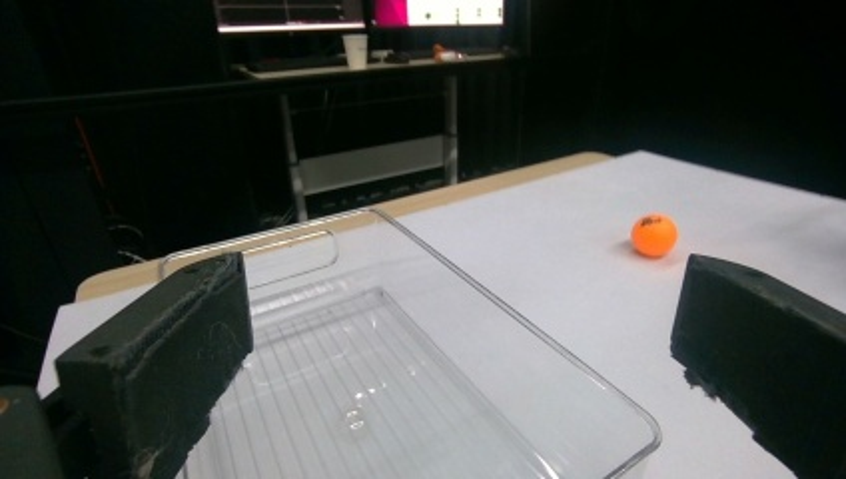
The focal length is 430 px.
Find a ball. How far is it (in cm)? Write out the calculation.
Location: (655, 236)
Edges: (654, 212), (654, 258)
Span in pixels = 258 - 212 = 46 px
True span ≈ 4.4 cm
Depth = focal length * true span / span in pixels = 430 * 4.4 / 46 = 41.1 cm
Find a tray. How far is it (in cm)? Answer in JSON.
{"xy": [400, 380], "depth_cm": 29.0}
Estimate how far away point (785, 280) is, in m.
0.385
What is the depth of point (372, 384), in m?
0.288
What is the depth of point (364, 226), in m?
0.354
